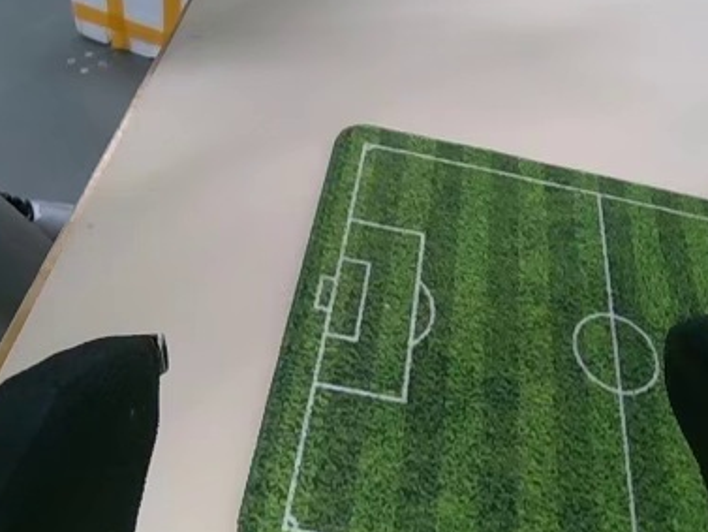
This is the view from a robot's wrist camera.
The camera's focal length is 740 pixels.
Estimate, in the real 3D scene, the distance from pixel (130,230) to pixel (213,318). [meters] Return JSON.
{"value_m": 0.050}
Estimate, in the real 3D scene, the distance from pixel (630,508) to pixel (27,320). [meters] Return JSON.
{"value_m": 0.197}
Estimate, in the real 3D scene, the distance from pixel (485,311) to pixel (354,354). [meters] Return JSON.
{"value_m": 0.052}
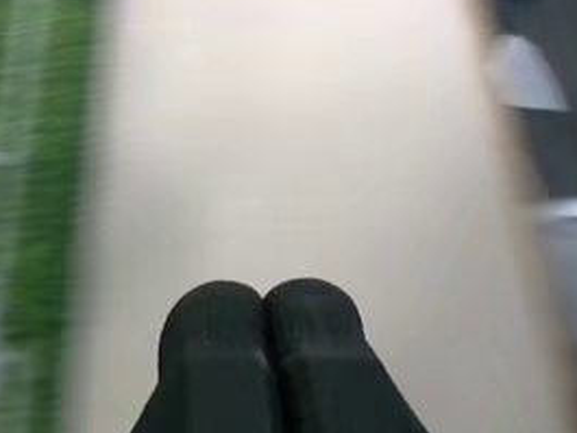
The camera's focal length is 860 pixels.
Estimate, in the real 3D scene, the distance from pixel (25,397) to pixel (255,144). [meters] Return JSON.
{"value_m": 0.061}
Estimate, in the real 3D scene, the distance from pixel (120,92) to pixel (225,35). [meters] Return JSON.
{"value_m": 0.026}
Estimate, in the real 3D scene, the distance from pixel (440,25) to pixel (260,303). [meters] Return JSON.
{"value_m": 0.108}
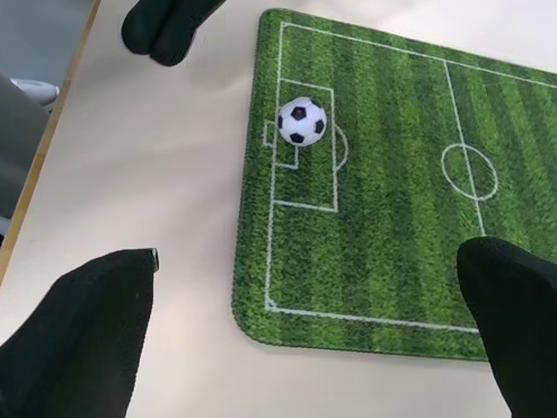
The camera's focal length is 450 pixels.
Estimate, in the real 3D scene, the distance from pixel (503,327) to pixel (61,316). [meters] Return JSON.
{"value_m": 0.078}
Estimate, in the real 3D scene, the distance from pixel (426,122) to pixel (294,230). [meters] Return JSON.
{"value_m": 0.107}
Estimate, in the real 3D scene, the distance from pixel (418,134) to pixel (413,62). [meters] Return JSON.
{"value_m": 0.058}
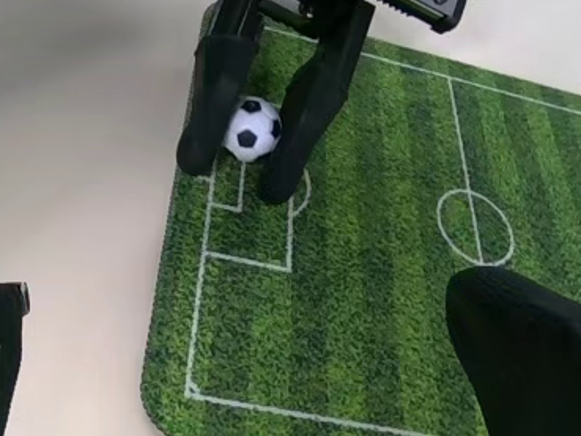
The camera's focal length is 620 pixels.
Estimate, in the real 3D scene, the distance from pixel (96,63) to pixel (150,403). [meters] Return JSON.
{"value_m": 0.137}
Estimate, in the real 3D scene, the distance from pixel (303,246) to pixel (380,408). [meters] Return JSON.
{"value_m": 0.059}
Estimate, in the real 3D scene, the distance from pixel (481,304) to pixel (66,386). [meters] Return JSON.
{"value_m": 0.118}
